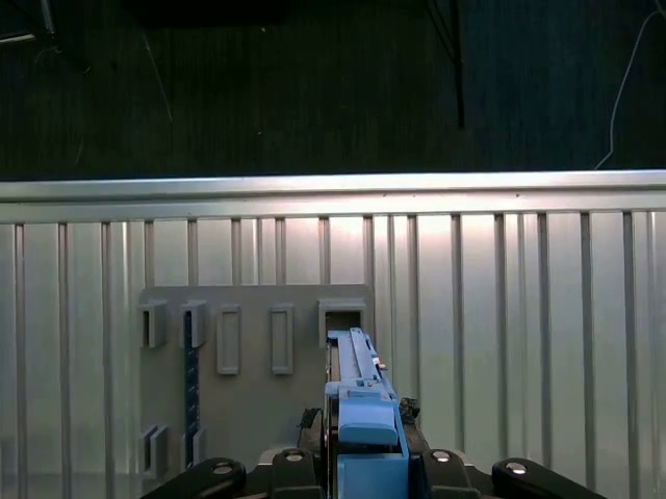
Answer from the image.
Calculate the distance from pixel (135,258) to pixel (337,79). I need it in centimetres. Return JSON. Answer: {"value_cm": 98.8}
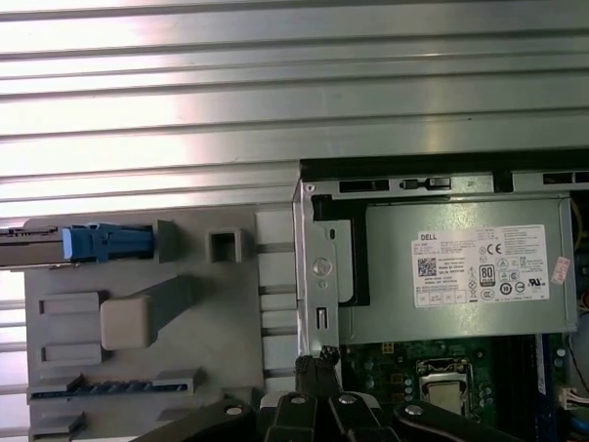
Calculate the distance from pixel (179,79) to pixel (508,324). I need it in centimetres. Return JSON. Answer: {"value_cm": 34.1}
